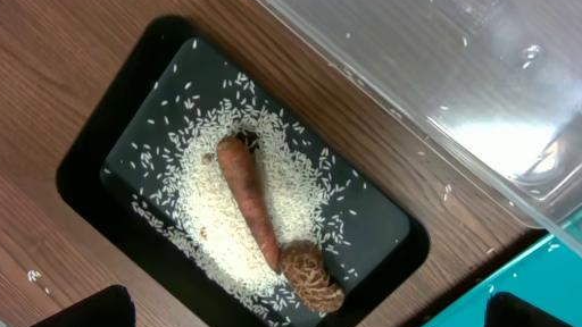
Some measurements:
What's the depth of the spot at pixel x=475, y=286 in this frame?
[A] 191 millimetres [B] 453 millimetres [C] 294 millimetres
[C]

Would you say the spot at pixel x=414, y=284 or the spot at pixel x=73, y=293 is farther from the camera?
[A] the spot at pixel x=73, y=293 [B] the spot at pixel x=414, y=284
[A]

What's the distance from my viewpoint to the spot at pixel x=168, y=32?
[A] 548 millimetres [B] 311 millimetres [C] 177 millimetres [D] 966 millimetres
[B]

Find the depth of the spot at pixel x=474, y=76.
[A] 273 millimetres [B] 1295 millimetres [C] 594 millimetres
[A]

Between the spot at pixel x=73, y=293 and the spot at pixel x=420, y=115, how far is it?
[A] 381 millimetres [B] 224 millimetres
[A]

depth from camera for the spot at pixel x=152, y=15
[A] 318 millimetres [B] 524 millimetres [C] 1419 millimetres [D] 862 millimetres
[A]

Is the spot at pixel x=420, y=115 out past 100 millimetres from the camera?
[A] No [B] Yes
[B]

